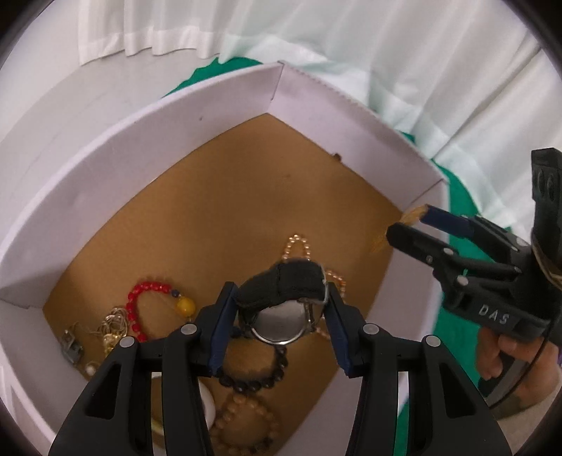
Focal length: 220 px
**Question:** Tell me how far into the scene the surface at (x=344, y=317) sits, measured from the camera. I need it in mm.
**Answer:** 86

**Question:** Guess how far the surface at (x=274, y=382) is from the lens. I need it in mm.
**Answer:** 157

**Question:** In the actual world, the surface at (x=274, y=382) is how far from the surface at (x=343, y=207) (mm)?
**Answer:** 218

**Question:** the depth at the surface at (x=343, y=207) (mm)?
**Answer:** 268

**Question:** Let me know the depth of the surface at (x=329, y=118). I need it in mm.
**Answer:** 267

**Question:** What's the depth to the surface at (x=356, y=366) (mm)?
**Answer:** 63

**Question:** Find the depth of the surface at (x=217, y=322). I need it in mm.
**Answer:** 82

